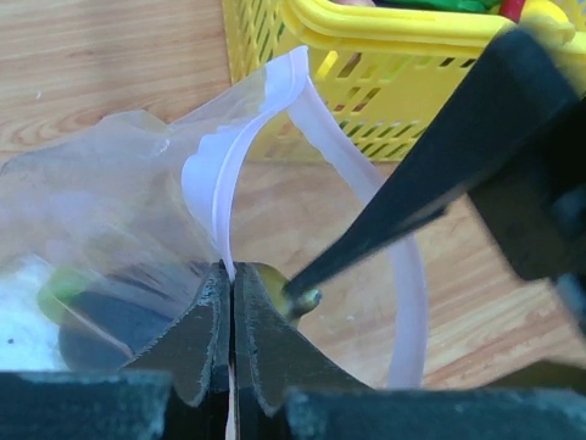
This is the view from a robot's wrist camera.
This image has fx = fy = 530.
Query: Can you tell how far the spot at (x=479, y=256) is from the camera? A rough figure will do.
Result: 537 millimetres
Query: For this image, determine the depth of the spot at (x=369, y=96). A rough figure will do.
Result: 376 millimetres
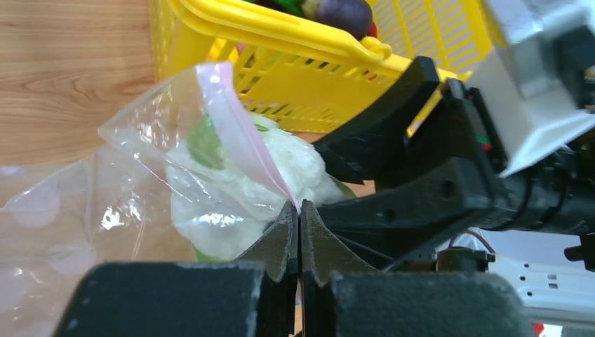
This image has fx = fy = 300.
Query: Can you tell how far the spot at (x=29, y=106) is from the camera? A rough figure will do.
Result: 298 millimetres
Query: For this image, determine the depth of the spot at (x=128, y=173). A rough figure will do.
Result: 284 millimetres
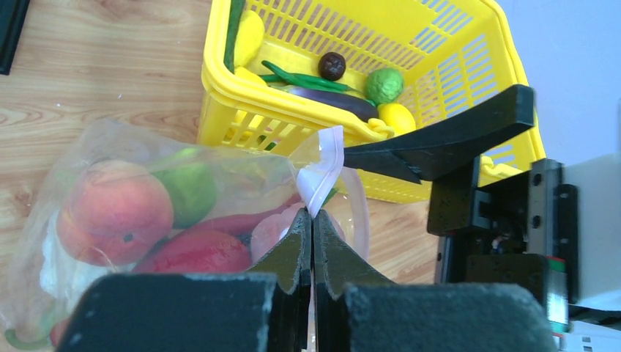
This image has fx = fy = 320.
Query: Can you tell how far the spot at (x=41, y=237) is from the camera? A rough figure will do.
Result: 305 millimetres
Query: For this image, determine the depth of the spot at (x=569, y=255). A rough figure will do.
Result: 128 millimetres
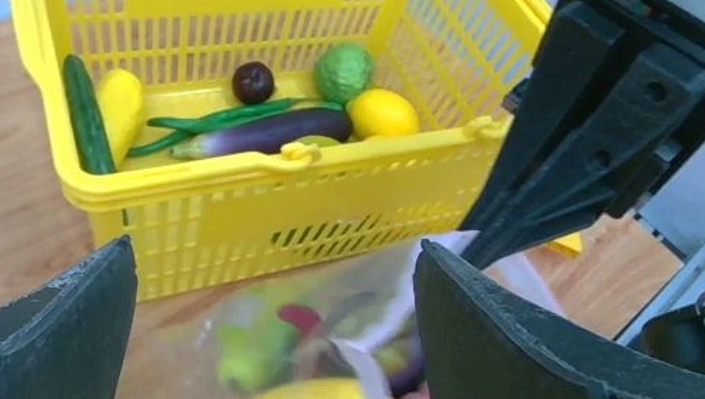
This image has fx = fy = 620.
Query: Can you tell how far the spot at (x=587, y=20) is from the camera? A rough figure will do.
Result: 228 millimetres
Query: For this image, determine the depth of the spot at (x=99, y=368). A rough figure will do.
Result: 113 millimetres
